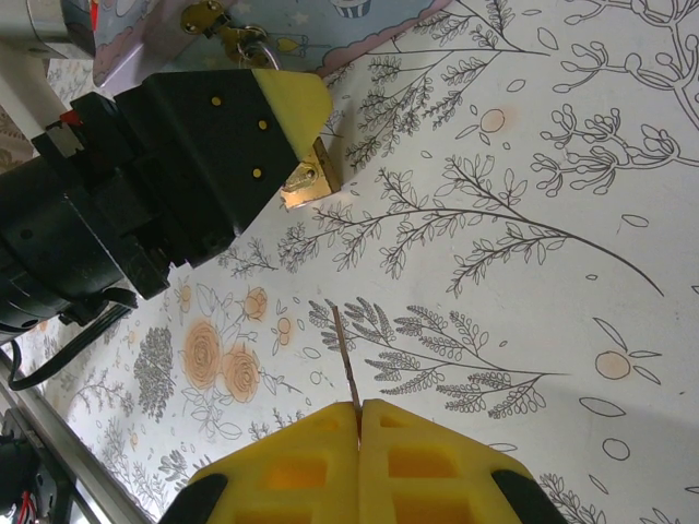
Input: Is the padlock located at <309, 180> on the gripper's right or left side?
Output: For the padlock located at <309, 180>, it's left.
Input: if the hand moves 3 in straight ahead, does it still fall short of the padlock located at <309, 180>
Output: Yes
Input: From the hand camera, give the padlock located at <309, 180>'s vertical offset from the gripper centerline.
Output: Offset is 0.9 in up.
